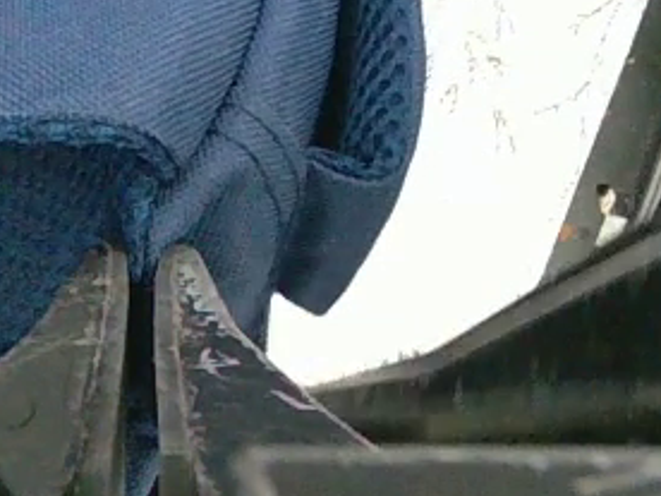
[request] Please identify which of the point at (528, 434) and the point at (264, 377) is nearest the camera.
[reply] Closer: the point at (264, 377)
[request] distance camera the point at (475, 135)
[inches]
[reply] That's 14.8 inches.
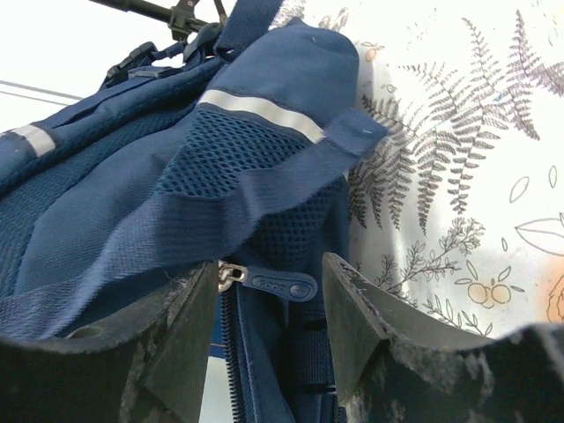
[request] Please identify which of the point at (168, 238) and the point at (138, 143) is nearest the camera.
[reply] Closer: the point at (168, 238)
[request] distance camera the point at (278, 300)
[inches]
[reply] That's 7.5 inches.
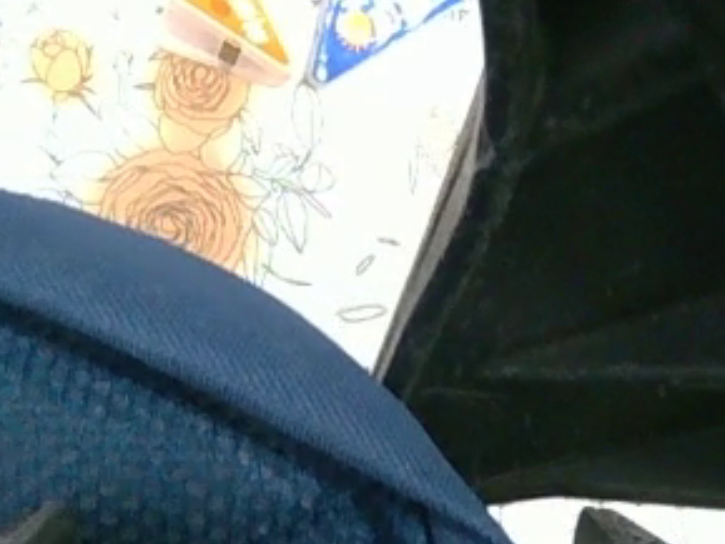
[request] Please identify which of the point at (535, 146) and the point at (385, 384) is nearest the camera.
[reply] Closer: the point at (535, 146)
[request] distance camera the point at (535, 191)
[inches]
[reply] That's 4.3 inches.
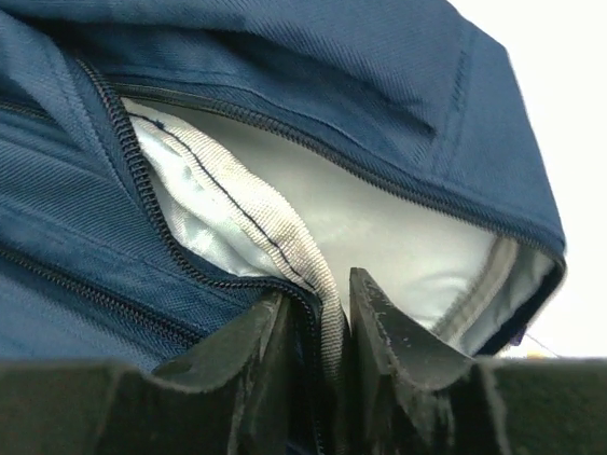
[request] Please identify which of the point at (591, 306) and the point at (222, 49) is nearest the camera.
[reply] Closer: the point at (222, 49)
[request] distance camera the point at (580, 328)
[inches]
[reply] That's 21.5 inches.
